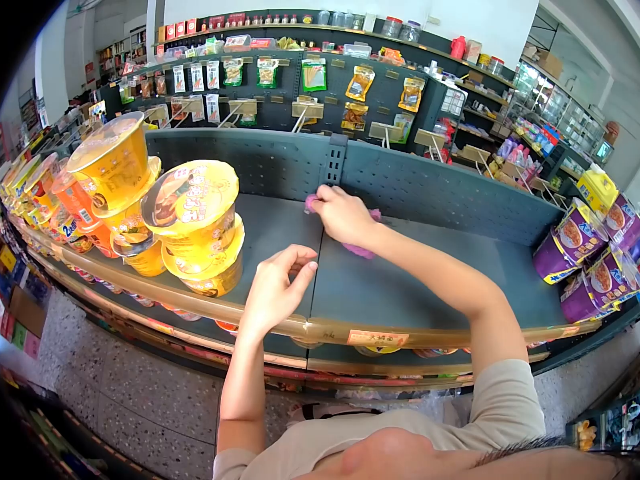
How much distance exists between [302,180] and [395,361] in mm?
531

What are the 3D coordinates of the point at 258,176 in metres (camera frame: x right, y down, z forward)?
(-0.135, -0.136, 0.507)

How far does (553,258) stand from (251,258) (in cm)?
69.8

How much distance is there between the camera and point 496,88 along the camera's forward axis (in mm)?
2480

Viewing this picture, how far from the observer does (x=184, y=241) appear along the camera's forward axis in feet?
0.85

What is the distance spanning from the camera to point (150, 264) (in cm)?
34.6

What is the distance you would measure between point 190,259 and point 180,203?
0.264 feet

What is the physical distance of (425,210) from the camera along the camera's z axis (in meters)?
0.50

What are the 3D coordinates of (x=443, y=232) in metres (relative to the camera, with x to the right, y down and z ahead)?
(0.285, -0.019, 0.519)

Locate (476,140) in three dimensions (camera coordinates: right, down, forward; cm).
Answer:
(232.7, -156.3, 297.2)

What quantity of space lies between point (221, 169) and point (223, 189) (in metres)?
0.04

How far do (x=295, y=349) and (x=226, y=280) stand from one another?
33.3cm

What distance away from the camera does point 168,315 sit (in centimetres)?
59.8

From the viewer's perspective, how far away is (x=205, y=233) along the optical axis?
0.868 ft

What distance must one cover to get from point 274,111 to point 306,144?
152.5 cm

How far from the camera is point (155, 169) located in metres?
0.30

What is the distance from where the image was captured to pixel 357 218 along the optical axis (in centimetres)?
38.8

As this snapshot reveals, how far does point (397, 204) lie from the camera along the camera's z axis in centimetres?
49.8
